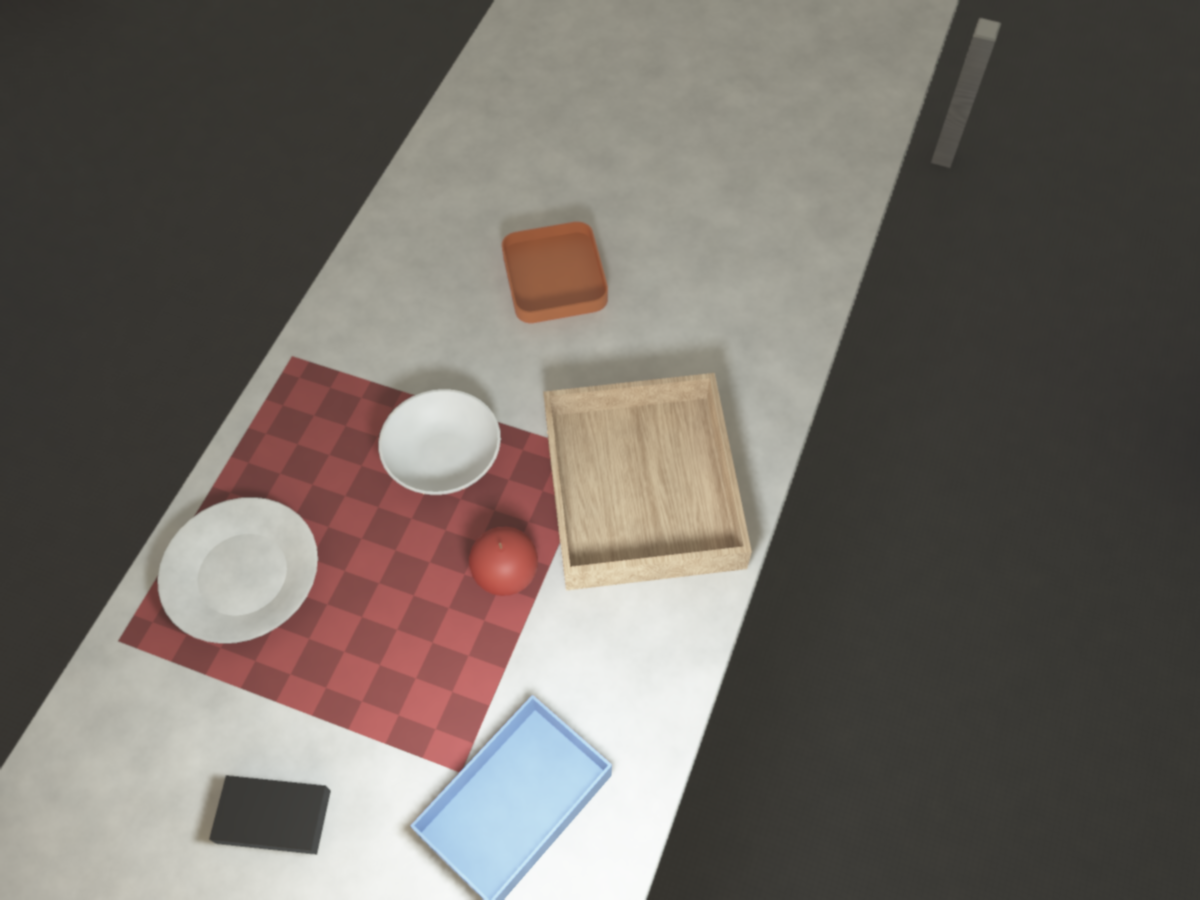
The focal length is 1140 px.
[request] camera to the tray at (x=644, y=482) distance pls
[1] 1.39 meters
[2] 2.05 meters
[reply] 1
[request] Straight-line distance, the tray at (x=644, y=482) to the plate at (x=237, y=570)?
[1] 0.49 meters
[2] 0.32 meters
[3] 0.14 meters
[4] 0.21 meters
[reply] 1
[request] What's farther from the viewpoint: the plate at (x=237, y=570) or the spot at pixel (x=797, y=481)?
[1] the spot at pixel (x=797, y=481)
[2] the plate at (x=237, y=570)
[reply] 1
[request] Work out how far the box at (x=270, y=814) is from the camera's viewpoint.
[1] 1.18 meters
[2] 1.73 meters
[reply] 1
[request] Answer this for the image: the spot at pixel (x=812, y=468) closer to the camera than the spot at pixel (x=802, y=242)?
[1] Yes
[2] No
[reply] 2
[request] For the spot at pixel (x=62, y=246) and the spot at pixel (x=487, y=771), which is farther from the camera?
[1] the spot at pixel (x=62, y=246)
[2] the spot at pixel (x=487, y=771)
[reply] 1
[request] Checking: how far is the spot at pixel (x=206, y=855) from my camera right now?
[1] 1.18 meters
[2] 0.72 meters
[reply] 1
